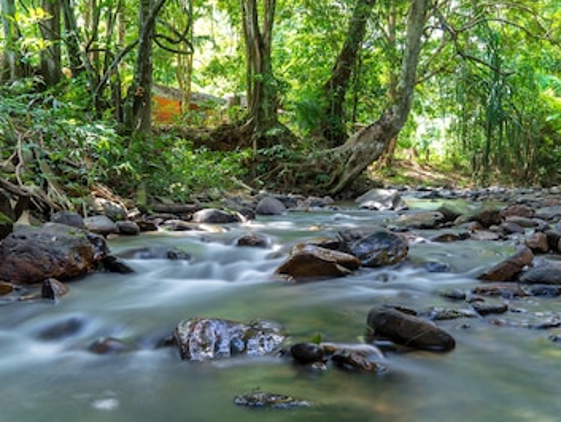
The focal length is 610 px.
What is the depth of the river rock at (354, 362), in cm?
330.1
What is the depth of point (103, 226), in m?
7.15
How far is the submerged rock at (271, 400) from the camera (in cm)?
280.3
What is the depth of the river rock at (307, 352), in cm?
331.8
